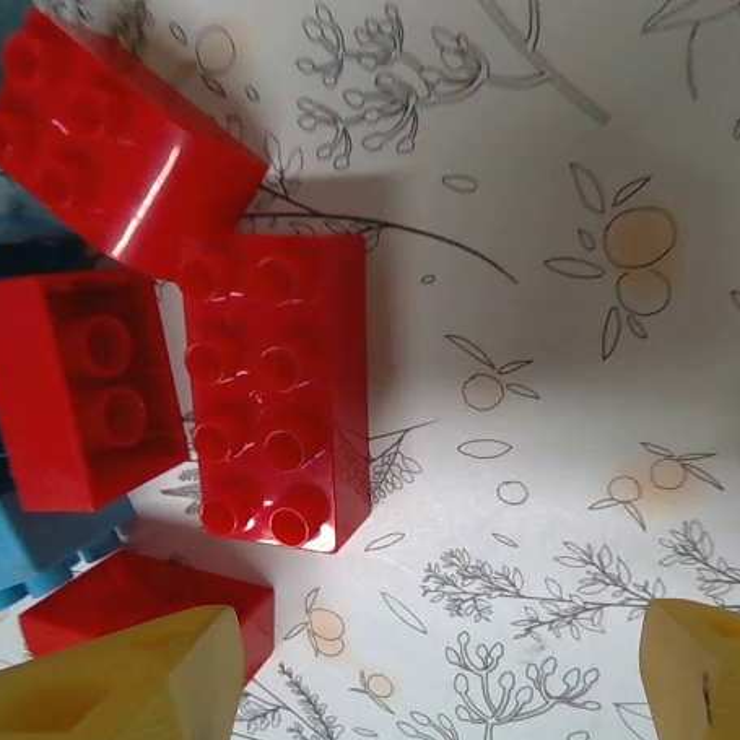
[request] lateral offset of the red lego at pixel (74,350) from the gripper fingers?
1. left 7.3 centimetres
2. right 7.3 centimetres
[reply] 1
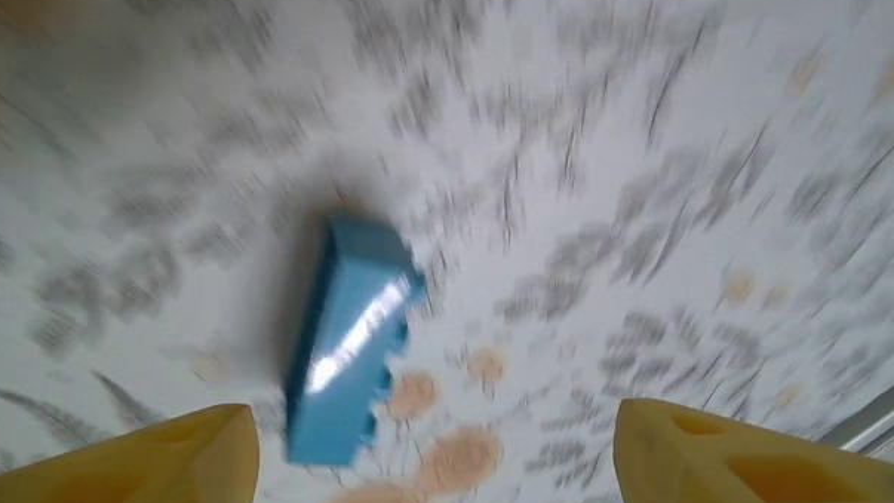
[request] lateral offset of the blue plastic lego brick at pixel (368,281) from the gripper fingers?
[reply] left 1.6 centimetres
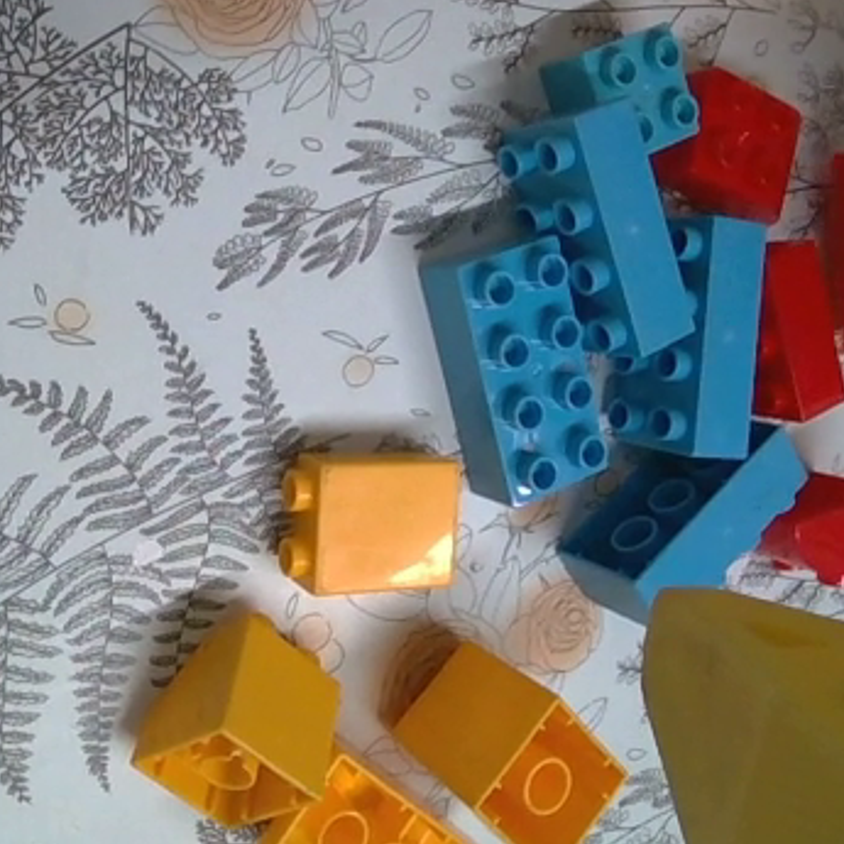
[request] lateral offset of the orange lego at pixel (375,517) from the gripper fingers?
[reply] right 1.7 centimetres
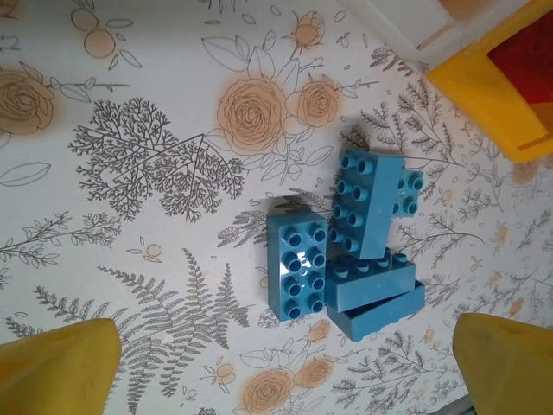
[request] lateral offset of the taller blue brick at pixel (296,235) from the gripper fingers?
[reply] right 0.8 centimetres
